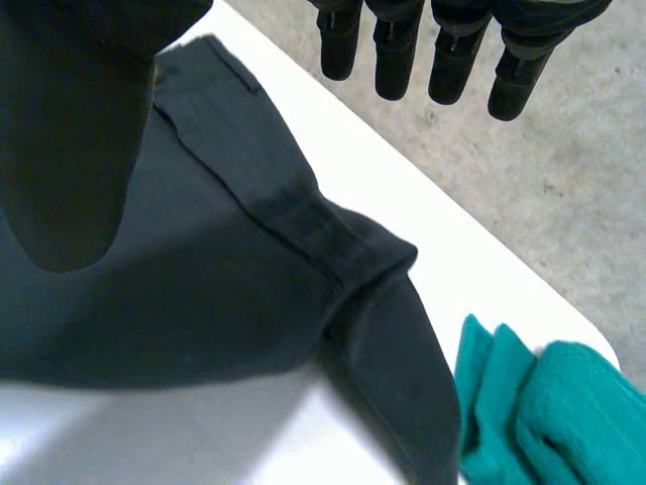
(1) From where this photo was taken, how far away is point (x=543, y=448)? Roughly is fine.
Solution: 269 mm.
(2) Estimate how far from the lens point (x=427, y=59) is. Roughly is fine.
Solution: 561 mm.
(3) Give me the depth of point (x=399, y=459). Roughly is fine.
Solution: 236 mm.
